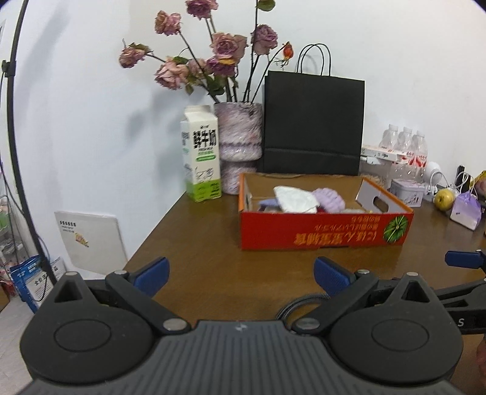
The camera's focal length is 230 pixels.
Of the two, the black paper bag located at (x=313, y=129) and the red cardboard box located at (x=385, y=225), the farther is the black paper bag.
